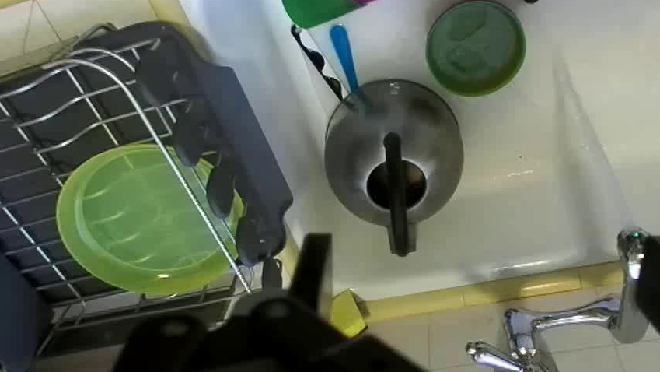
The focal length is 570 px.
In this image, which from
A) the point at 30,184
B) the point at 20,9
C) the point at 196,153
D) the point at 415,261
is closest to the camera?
the point at 196,153

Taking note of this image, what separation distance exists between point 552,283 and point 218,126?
18.24 inches

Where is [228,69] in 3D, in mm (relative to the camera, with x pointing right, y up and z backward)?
(-100, 117, -584)

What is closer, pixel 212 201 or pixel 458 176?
pixel 212 201

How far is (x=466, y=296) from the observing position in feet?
2.495

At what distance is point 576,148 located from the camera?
790 millimetres

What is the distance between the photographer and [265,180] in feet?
2.122

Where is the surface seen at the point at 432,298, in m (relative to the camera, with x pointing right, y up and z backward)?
(0.142, -0.155, -0.774)

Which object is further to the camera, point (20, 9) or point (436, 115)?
point (436, 115)

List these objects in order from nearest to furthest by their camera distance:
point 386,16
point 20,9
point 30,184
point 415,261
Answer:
point 20,9 < point 30,184 < point 386,16 < point 415,261

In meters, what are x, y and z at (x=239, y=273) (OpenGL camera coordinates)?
(-0.090, -0.089, -0.584)

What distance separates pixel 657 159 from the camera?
76.8 centimetres

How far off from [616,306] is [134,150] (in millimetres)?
504

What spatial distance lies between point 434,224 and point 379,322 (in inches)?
6.46

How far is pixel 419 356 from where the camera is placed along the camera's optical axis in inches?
28.36

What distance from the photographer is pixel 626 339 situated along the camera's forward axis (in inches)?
20.25

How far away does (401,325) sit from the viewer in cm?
76.9

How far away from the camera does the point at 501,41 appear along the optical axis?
0.689 m

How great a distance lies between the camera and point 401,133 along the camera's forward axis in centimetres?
70.4

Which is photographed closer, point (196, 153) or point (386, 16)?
point (196, 153)

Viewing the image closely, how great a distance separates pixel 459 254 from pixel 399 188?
0.219 m

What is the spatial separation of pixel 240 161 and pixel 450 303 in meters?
0.348

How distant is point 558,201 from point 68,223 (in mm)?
614
